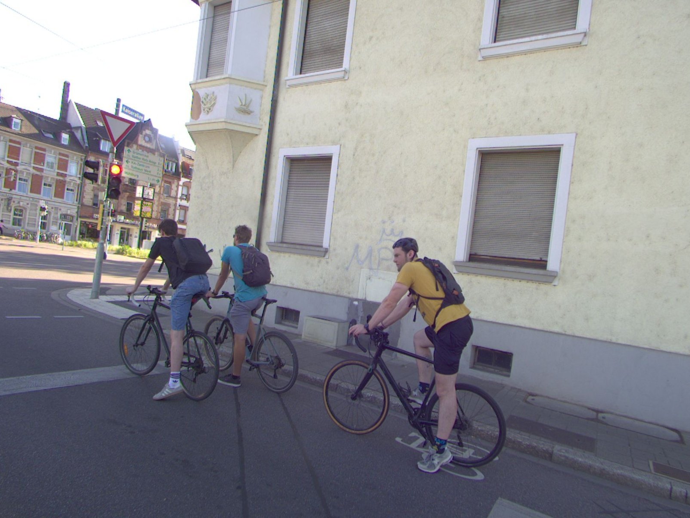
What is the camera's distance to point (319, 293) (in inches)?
320

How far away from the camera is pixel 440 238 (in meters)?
6.99

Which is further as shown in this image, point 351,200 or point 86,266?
point 86,266

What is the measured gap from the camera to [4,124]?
49096mm

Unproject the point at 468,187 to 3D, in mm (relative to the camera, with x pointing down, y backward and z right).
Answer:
(-1089, -6771, 1977)

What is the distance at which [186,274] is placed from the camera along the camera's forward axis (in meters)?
4.42

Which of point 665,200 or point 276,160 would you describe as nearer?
point 665,200

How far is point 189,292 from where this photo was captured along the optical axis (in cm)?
434

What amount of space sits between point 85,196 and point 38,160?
6.31 metres

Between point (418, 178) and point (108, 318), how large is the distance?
6.45 meters

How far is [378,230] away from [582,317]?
11.4 feet

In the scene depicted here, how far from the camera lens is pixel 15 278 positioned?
12.3 meters

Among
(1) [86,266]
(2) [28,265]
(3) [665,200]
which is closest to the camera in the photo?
(3) [665,200]

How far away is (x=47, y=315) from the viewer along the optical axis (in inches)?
309

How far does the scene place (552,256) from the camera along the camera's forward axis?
6.06 meters

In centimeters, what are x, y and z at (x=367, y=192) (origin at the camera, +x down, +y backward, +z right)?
(-116, -776, 42)

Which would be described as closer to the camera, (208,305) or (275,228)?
(208,305)

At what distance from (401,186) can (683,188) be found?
3927 mm

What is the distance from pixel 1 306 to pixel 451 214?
8.39 meters

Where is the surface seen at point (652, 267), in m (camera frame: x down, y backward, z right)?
(0.10, -5.44, 3.99)

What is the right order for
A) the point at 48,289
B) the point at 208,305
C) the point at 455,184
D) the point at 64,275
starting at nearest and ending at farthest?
the point at 208,305 < the point at 455,184 < the point at 48,289 < the point at 64,275

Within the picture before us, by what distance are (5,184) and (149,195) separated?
27320 millimetres

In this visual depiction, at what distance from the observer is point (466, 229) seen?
6.76 meters
